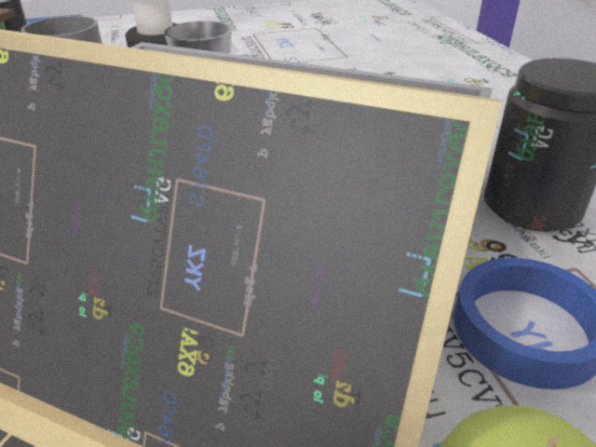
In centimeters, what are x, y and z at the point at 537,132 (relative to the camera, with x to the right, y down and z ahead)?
(17.8, -6.7, 39.1)

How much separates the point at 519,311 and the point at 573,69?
0.192 m

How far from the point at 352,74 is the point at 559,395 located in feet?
1.148

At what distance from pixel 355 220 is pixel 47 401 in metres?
0.200

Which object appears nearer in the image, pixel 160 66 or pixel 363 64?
pixel 160 66

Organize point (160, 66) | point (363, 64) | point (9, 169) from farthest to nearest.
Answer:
point (363, 64), point (9, 169), point (160, 66)

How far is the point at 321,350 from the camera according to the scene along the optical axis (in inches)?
8.66

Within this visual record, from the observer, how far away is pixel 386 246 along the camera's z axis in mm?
205

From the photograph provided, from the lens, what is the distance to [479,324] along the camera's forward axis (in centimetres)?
32.3

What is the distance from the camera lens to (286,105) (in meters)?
0.212

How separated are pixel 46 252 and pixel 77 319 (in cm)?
3.8

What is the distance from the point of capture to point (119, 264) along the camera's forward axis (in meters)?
0.252

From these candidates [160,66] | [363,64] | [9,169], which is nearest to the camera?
[160,66]

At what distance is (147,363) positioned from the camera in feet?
0.832

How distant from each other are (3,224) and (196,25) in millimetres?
475

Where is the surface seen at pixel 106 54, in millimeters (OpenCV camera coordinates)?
(-88, -78, 240)

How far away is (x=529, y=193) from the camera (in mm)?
417

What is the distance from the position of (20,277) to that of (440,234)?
218mm

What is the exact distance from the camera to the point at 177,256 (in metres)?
0.239

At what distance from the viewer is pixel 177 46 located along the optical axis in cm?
62.0

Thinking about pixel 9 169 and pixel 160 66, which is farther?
pixel 9 169

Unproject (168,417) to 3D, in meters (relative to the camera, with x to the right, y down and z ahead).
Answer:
(-0.063, 0.095, 0.253)
